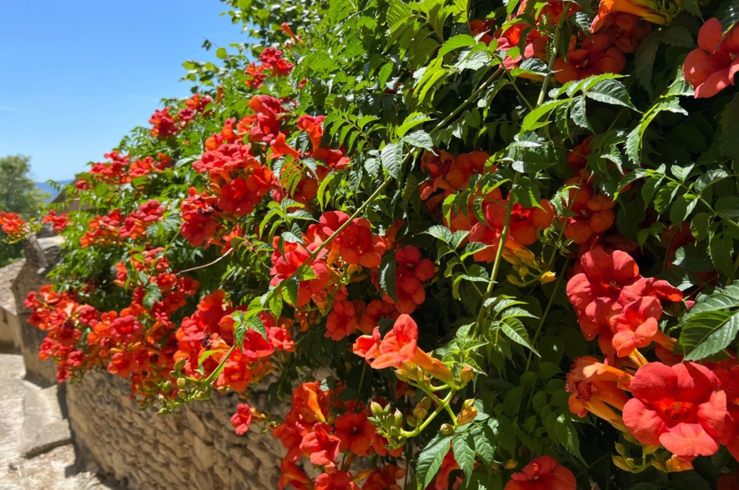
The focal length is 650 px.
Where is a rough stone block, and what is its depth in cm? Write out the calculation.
Location: (43, 423)
Edge pixels: (40, 453), (46, 388)
Size in the image = √((46 - 40)² + (453 - 388)²) = 65 px
Physical size ≈ 34.6 cm
Depth = focal length · physical size / size in the image = 650 · 34.6 / 65 = 346.0 cm
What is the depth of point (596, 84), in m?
0.619
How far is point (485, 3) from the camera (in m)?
0.830
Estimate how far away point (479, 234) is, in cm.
66.2
